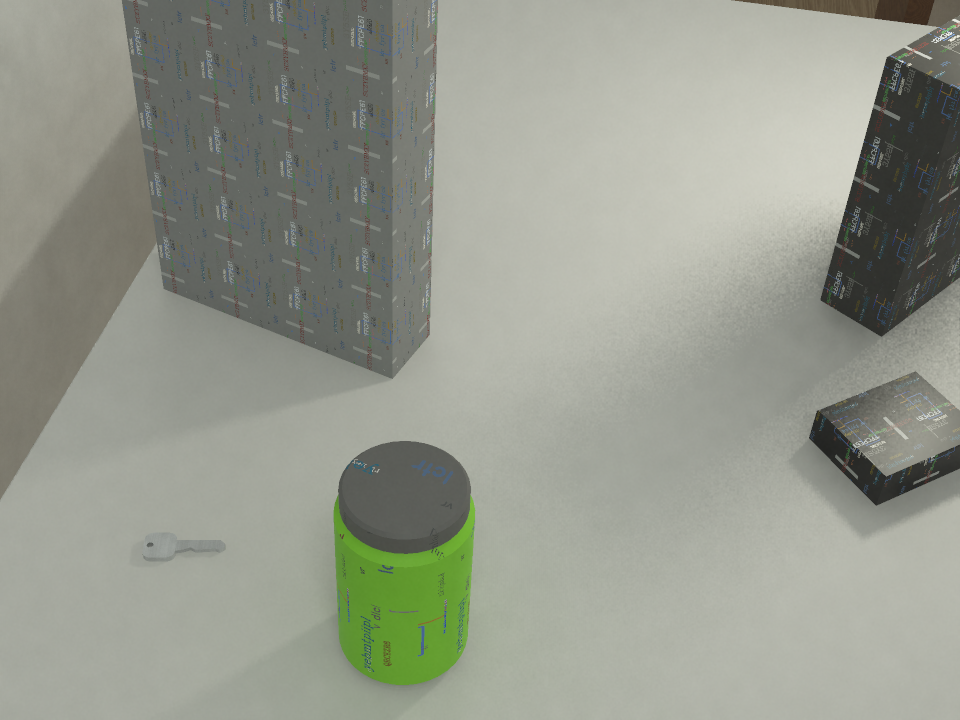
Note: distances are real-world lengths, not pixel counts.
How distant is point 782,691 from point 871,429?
8.07 inches

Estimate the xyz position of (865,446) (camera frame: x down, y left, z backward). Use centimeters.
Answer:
(5.6, -24.9, -88.6)

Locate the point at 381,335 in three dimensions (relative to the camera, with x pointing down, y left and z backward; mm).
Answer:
(-17, 67, -931)

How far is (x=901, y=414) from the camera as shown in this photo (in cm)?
91.0

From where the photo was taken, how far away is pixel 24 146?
1099mm

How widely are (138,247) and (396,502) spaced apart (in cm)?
76.4

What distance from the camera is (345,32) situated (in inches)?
31.04

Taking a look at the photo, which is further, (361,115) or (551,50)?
(551,50)

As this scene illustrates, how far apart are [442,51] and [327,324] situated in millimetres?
434

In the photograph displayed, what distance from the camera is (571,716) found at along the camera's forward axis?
2.492ft

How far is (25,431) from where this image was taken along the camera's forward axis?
1185mm

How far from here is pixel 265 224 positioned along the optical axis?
919 mm

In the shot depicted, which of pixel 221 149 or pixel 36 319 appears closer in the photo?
pixel 221 149

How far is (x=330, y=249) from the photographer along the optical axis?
904mm

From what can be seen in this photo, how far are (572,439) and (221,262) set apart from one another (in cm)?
27.6

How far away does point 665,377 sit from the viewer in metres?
0.97

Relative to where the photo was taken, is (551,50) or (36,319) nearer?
(36,319)

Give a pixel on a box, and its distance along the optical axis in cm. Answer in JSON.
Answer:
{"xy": [891, 437], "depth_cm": 89.4}
